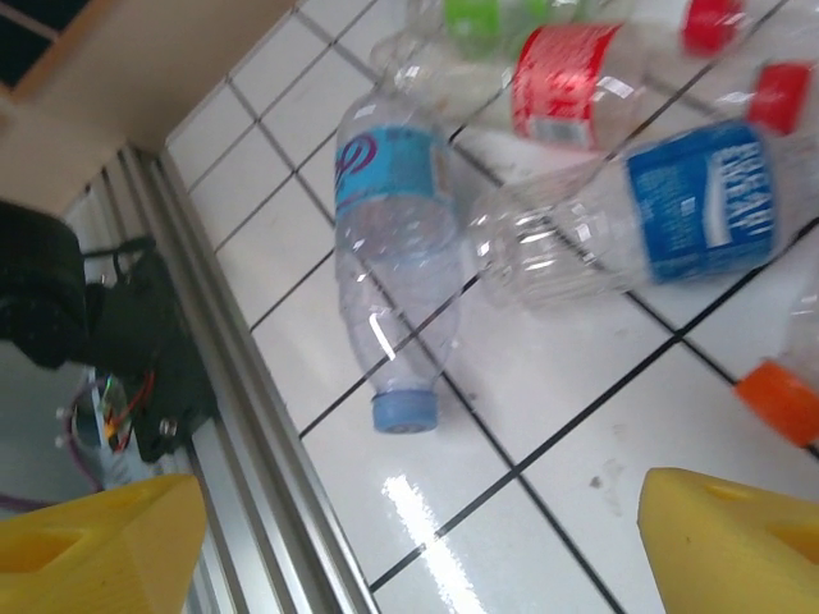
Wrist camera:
Approaching the blue-labelled bottle at column 627, row 224 to sweep it apart from the light-blue-labelled bottle at column 390, row 230: come at it from the left or right, in camera terms?
Answer:
Left
Pulling a string tight with the light-blue-labelled bottle at column 390, row 230 as the anchor and the blue-labelled bottle at column 627, row 224 as the far end, which way does it stretch in the image, left or right?
Answer:
Right
